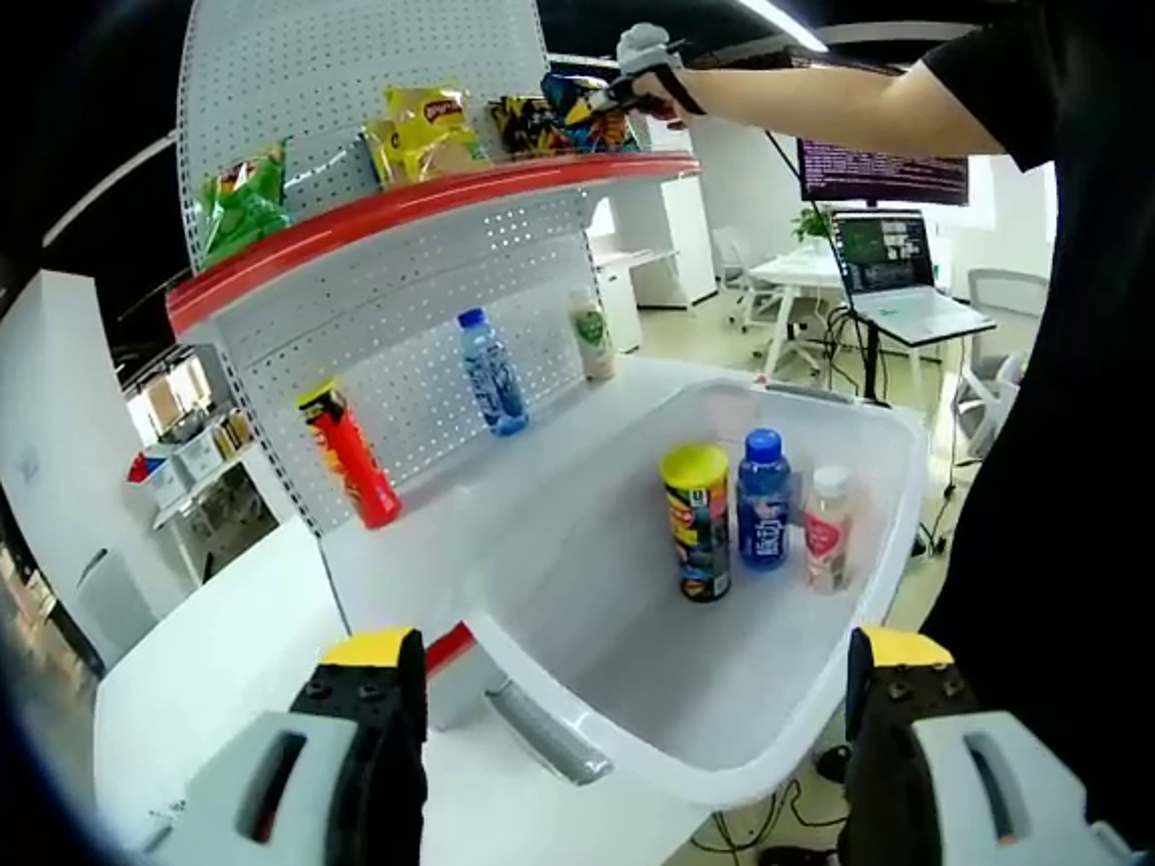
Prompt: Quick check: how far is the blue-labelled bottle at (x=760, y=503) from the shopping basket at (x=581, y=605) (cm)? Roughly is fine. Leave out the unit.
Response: 23

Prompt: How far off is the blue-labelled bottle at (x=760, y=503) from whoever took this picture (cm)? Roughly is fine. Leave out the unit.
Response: 46

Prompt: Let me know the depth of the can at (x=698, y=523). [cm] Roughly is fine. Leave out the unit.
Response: 43

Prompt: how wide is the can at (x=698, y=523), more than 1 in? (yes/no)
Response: yes

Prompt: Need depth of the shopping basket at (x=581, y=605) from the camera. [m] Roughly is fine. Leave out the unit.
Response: 0.44

